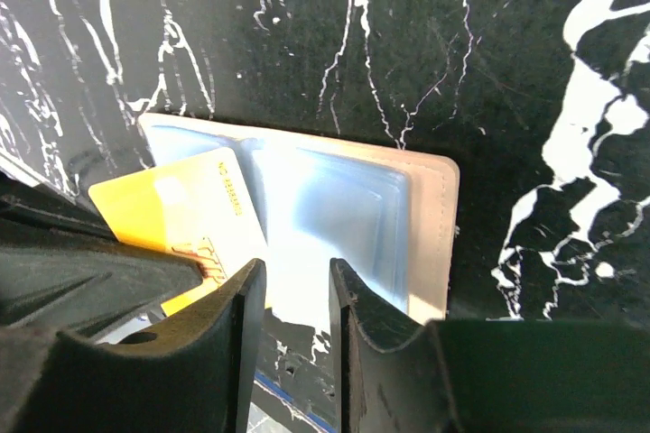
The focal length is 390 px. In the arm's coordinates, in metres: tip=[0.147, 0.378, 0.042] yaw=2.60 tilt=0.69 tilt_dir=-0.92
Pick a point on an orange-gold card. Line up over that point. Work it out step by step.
Orange-gold card: at (177, 211)
Where the gripper would land: (322, 242)
Gap right in the picture: about -0.045 m
Gap up in the picture: about 0.016 m
Picture right, in the arm's axes = (cos(yaw), sin(yaw)) = (cos(2.60), sin(2.60)) = (-0.857, 0.516)
Picture up, in the arm's axes = (-sin(yaw), cos(yaw)) = (-0.516, -0.857)
Move = gap right * picture right + gap up * picture up = -0.045 * (-0.857, 0.516) + 0.016 * (-0.516, -0.857) = (0.030, -0.037) m
Goal = tip + move = (0.147, 0.378) + (0.030, -0.037) = (0.177, 0.341) m
Distance to move = sqrt(0.030^2 + (-0.037)^2) = 0.048 m
Lined up to begin with (within 0.02 m)? 0.048 >= 0.02, so no
